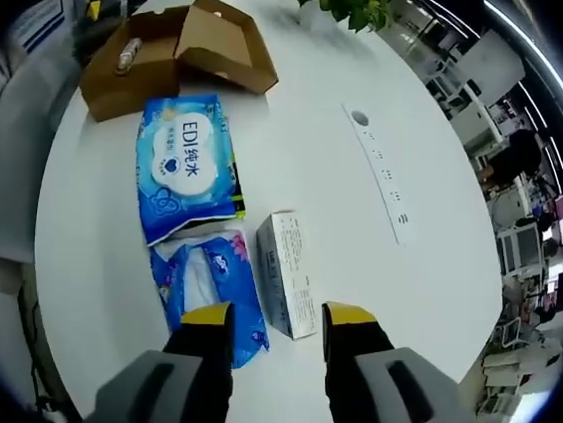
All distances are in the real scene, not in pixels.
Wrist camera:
dist point (360, 266) to point (169, 233): 23.7 cm
nearer the camera, point (339, 145) or point (360, 266): point (360, 266)
point (406, 337) range from camera: 24.8 cm
